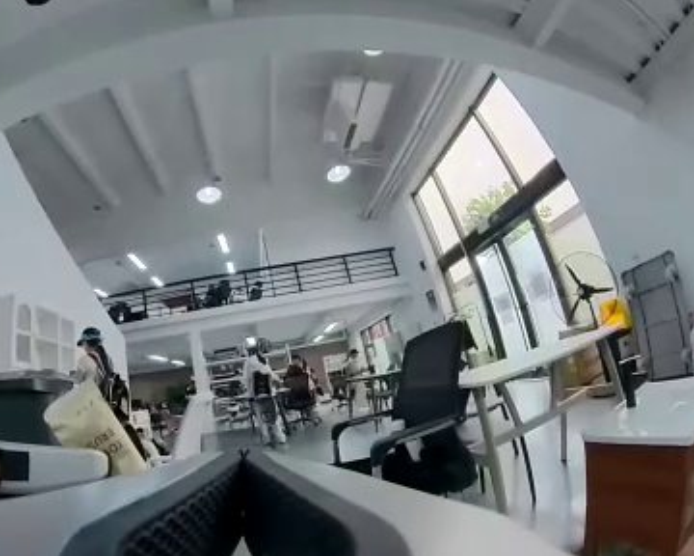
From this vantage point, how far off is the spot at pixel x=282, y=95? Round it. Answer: 5.0 meters
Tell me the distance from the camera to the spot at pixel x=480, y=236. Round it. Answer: 5.3 meters
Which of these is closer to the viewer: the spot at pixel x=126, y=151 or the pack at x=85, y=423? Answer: the pack at x=85, y=423
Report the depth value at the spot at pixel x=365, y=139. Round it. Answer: 6.0 meters
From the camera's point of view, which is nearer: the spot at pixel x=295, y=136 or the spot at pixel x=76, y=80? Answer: the spot at pixel x=76, y=80
